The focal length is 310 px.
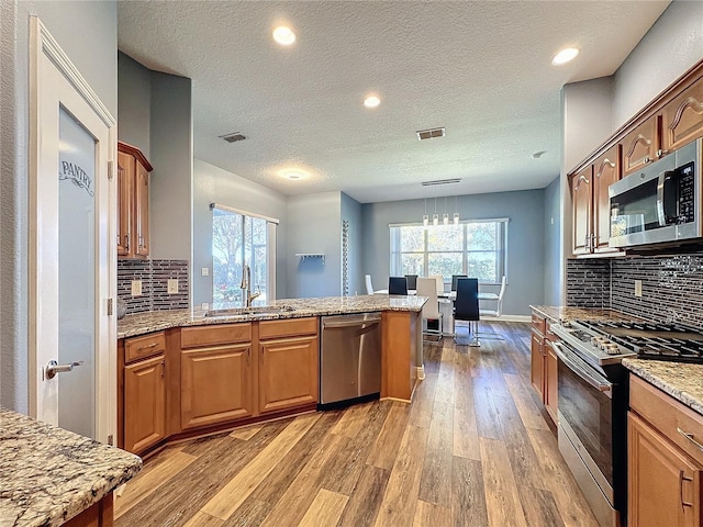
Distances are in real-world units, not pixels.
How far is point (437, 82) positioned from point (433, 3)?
83 centimetres

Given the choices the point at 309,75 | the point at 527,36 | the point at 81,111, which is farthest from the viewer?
the point at 309,75

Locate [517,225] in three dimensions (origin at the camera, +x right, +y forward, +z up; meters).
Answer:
(3.62, 6.67, 0.82)

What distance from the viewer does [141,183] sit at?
2.35 meters

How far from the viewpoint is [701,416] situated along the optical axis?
902 mm

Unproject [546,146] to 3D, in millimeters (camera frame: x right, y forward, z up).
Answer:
(2606, 4102, 1563)

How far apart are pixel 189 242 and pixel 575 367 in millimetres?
2869

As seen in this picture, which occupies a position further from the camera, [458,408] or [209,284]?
[209,284]

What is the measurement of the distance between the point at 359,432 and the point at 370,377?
1.89 ft

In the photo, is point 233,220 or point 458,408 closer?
point 458,408

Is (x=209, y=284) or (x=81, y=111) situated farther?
(x=209, y=284)

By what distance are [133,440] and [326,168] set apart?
13.9 feet

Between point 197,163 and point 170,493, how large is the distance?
13.3 feet

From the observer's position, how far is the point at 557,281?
17.8 ft

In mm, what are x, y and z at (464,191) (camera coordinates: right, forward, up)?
(2443, 6660, 1561)

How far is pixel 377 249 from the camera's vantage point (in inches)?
312

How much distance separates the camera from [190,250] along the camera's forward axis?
8.67 ft

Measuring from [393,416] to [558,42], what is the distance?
307cm

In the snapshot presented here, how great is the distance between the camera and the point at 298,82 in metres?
2.69

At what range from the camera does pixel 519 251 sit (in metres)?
6.71

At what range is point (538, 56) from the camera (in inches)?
91.3

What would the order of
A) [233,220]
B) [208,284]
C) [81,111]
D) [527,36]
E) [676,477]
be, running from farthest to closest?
[233,220] → [208,284] → [527,36] → [81,111] → [676,477]

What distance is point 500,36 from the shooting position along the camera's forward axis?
2111 mm
